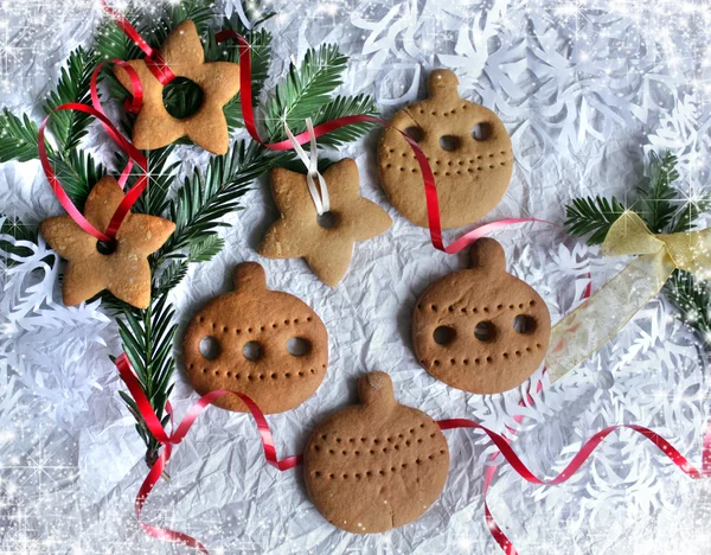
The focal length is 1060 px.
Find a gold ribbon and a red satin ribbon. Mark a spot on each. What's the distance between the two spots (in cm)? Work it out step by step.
Gold ribbon: at (626, 287), depth ≈ 53.2 cm
Red satin ribbon: at (122, 179), depth ≈ 51.4 cm
Gap across the image ≈ 25.5 cm
Depth gap = 53.2 - 51.4 = 1.8 cm
Total distance = √(gap across the image² + depth gap²) = √(25.5² + 1.8²) = 25.6 cm
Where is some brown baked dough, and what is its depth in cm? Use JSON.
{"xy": [376, 461], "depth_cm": 51.7}
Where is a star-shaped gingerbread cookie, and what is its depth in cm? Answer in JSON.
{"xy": [103, 256], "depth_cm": 50.7}
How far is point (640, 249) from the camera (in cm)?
52.3
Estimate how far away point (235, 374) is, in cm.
51.2
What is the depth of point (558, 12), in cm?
54.3
